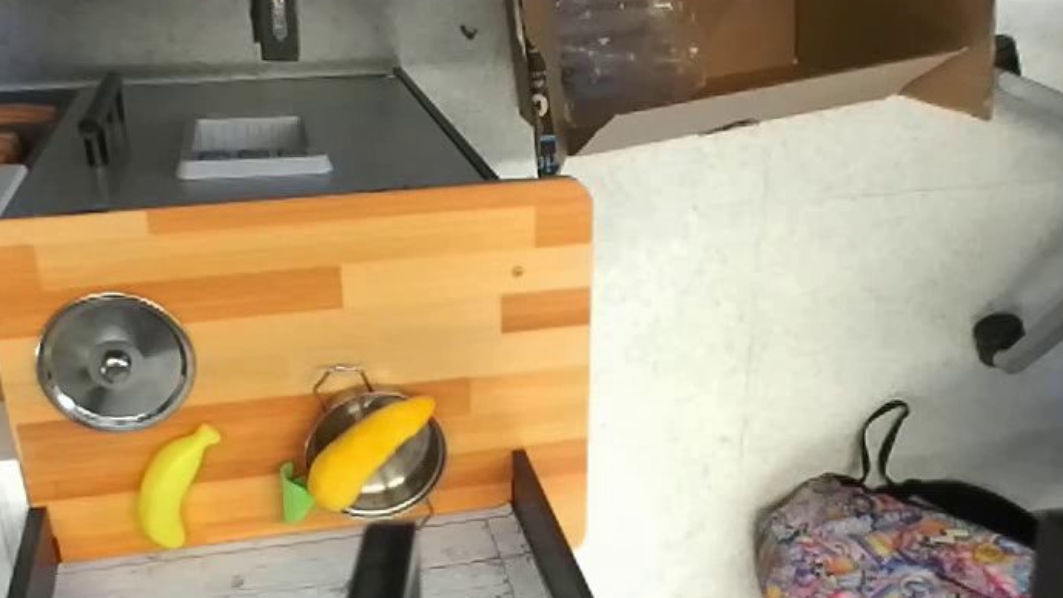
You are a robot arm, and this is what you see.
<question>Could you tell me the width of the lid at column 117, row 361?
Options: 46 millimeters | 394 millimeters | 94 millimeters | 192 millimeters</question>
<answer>94 millimeters</answer>
